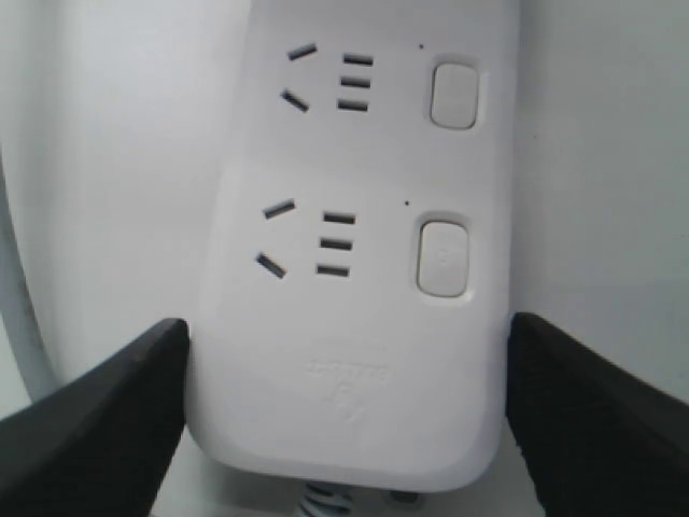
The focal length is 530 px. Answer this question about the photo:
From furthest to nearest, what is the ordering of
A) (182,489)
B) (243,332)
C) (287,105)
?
(287,105) → (243,332) → (182,489)

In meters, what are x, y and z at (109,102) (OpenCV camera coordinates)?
(-0.070, -0.039, 0.160)

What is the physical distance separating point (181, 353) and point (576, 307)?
0.106 meters

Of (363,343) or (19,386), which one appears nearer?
(363,343)

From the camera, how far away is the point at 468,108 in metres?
0.131

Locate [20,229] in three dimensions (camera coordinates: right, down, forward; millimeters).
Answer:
(-91, -1, 151)

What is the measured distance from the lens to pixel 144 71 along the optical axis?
0.535 feet

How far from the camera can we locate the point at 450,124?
5.09 inches

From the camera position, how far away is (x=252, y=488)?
13.7cm

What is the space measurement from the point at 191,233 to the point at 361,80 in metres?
0.064

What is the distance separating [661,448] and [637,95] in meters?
0.131

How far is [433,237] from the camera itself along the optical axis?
12.2 cm

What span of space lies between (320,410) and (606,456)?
61mm

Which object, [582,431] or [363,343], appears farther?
[363,343]

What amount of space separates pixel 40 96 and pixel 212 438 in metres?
0.126

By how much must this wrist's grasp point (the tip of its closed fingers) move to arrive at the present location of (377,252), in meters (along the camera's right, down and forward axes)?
(0.006, -0.028, 0.001)

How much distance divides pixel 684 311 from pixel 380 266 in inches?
3.65

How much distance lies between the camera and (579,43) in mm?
168

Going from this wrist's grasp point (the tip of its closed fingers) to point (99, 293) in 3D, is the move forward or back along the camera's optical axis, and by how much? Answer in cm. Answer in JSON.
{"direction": "forward", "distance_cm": 2.8}

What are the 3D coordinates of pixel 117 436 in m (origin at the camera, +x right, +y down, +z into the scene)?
(-0.030, 0.027, 0.070)

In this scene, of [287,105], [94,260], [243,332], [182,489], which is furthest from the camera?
[94,260]

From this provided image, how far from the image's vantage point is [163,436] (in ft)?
0.230

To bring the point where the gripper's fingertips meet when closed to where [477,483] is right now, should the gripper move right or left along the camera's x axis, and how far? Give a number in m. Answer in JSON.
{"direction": "right", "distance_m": 0.022}

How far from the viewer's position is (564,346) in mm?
103

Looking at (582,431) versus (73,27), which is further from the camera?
(73,27)

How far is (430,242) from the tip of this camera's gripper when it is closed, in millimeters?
35

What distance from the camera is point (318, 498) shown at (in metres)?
0.119
